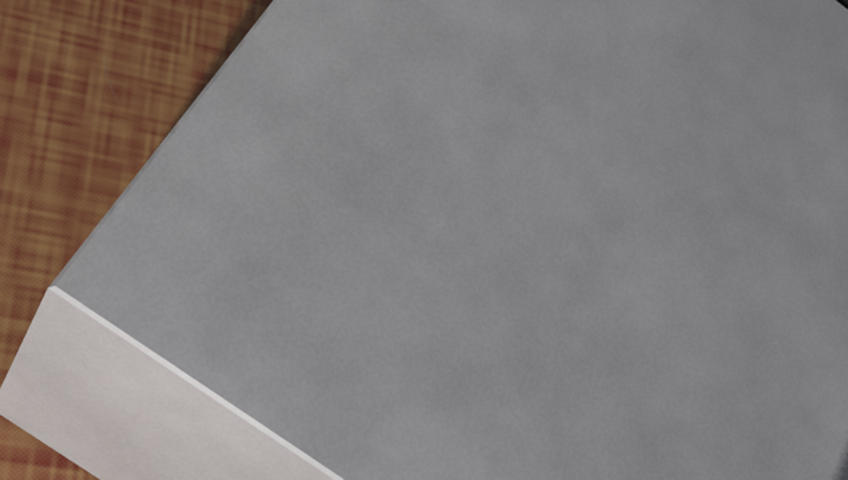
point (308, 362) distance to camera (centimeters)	25.3
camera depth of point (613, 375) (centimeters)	28.2
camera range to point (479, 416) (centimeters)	26.4
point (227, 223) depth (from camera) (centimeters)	25.8
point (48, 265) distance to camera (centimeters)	32.2
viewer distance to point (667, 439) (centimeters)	28.2
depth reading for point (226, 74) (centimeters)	27.2
